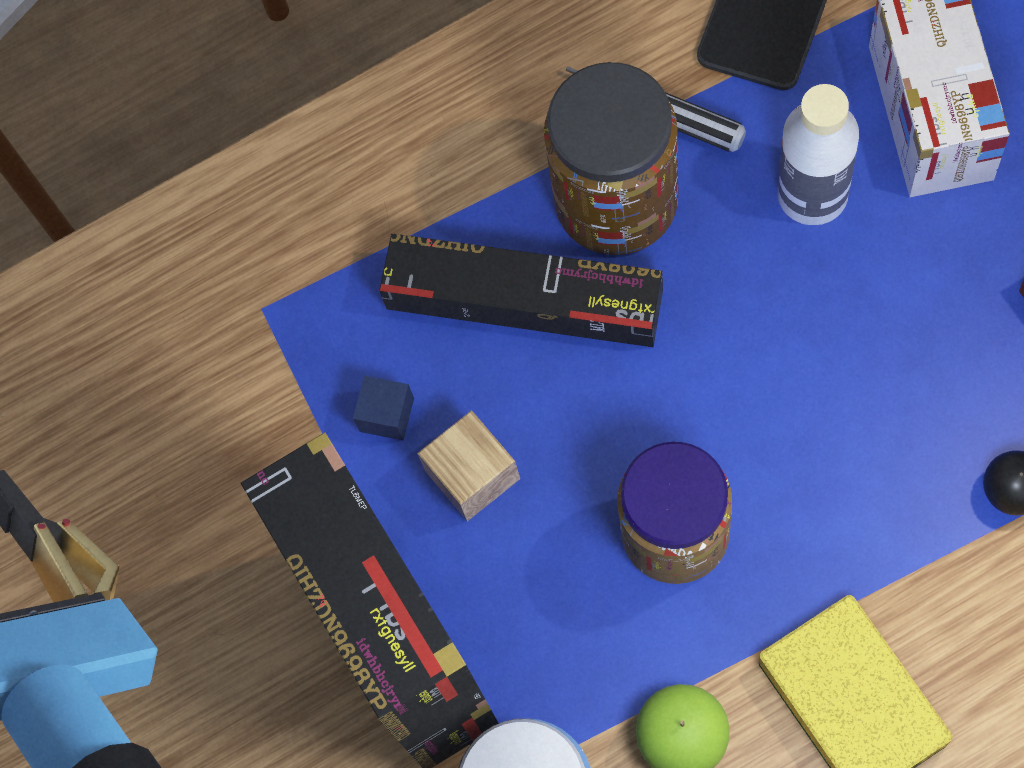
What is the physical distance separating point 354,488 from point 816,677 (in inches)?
13.39

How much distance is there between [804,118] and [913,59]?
0.12 meters

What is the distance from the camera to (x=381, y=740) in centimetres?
138.1

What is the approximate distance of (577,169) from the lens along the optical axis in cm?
135.1

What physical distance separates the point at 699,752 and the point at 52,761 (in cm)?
45.4

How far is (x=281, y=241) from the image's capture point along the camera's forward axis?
1.50m

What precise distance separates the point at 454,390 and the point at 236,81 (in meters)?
1.18

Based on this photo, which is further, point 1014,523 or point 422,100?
point 422,100

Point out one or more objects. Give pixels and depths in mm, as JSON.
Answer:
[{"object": "jar", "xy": [675, 512], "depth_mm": 1304}, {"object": "sponge", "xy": [853, 692], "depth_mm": 1336}]

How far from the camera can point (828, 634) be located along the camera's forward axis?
4.426ft

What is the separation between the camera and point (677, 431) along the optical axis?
1.43m

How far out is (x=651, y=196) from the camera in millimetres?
1390

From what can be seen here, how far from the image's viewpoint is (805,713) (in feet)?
4.38

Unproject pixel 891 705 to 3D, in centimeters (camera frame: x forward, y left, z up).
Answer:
(133.2, -24.1, -20.4)

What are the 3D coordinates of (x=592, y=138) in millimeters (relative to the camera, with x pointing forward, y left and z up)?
(1352, -52, 158)

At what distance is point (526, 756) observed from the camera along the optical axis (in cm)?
127.1

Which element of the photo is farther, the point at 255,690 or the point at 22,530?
the point at 255,690

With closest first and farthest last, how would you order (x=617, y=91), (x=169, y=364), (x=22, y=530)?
(x=22, y=530) → (x=617, y=91) → (x=169, y=364)
